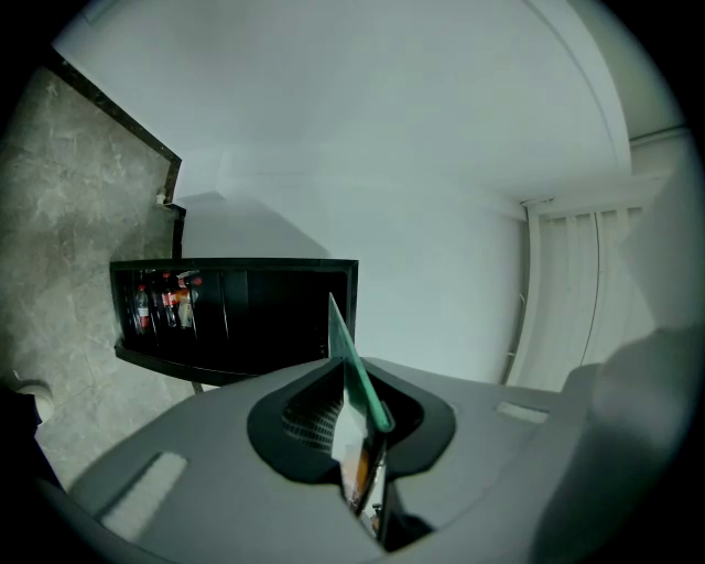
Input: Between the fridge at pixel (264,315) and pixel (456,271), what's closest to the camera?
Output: The fridge at pixel (264,315).
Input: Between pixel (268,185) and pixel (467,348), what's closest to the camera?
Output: Pixel (268,185).
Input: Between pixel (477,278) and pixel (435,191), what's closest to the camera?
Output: Pixel (435,191).
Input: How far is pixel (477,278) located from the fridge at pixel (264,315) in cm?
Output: 139.5 cm.
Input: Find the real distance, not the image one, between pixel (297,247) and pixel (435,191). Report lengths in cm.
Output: 90.0 cm.
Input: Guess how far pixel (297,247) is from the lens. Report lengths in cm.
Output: 82.0 cm.
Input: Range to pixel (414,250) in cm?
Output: 94.0 cm.
